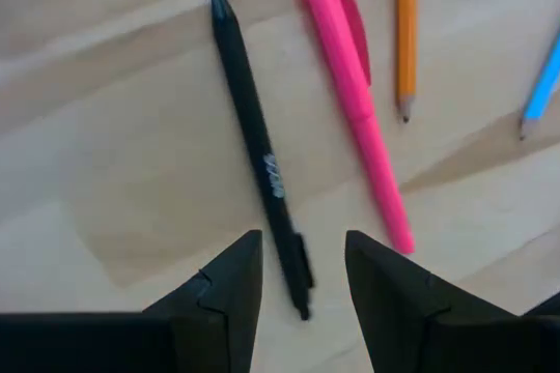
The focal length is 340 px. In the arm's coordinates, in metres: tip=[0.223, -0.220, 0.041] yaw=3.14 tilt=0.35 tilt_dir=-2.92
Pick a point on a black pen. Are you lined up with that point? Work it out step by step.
Black pen: at (259, 166)
Spot straight below the gripper: (270, 210)
Offset right in the picture: about -0.004 m
Offset up in the picture: about 0.020 m
Picture right, in the arm's axes = (cos(yaw), sin(yaw)) = (cos(3.14), sin(3.14)) = (-1.000, 0.002)
Picture up, in the arm's axes = (-sin(yaw), cos(yaw)) = (-0.002, -1.000)
Move = offset right * picture right + offset up * picture up = -0.004 * (-1.000, 0.002) + 0.020 * (-0.002, -1.000) = (0.004, -0.020) m
Target = tip + move = (0.223, -0.220) + (0.004, -0.020) = (0.227, -0.240) m
Distance to move = sqrt(0.004^2 + (-0.020)^2) = 0.02040 m
Lined up (within 0.02 m)? 0.02040 >= 0.02, so no
